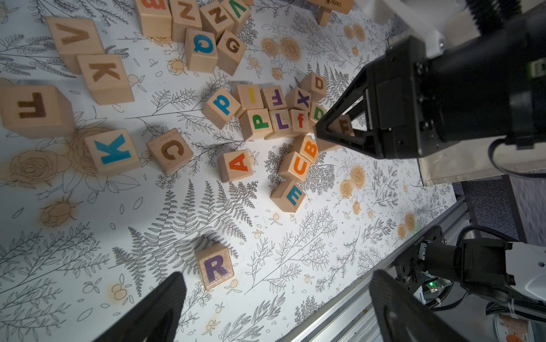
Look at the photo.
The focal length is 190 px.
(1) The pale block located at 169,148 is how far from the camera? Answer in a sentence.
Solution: Judging by eye, the pale block located at 169,148 is 18.3cm from the camera.
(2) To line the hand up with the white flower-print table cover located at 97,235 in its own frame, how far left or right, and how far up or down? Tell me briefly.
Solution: The gripper should go 16.0cm left and 3.9cm down.
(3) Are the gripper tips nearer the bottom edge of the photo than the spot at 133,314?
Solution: No.
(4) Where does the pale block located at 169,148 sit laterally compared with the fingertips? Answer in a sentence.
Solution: To line the gripper up with the pale block located at 169,148, it needs to move 10.1cm left.
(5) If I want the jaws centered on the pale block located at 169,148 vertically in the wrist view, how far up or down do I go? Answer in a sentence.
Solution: In the gripper's frame, the pale block located at 169,148's up/down displacement from the approach line is 2.2cm up.
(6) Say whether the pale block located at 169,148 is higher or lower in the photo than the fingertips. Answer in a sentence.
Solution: The pale block located at 169,148 is higher in the photo.
